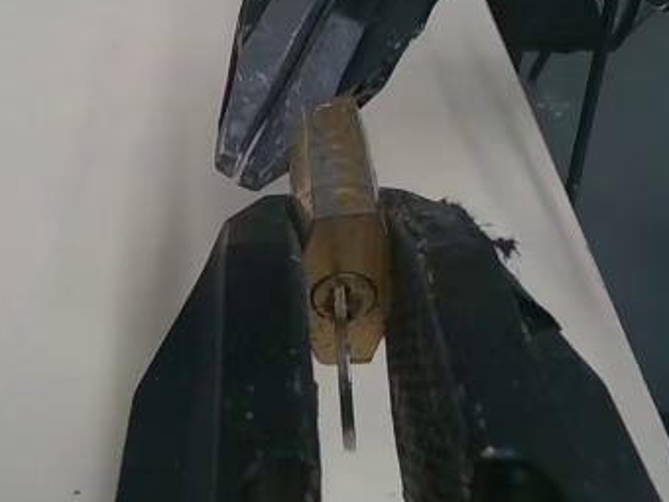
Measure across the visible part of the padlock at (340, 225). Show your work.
True size ≈ 3.7 cm
Edges: (323, 103), (359, 362)
Apparent size = √((359 − 323)² + (362 − 103)²) = 261 px
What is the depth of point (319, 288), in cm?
9.1
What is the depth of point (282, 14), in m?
0.136
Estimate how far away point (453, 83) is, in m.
0.380
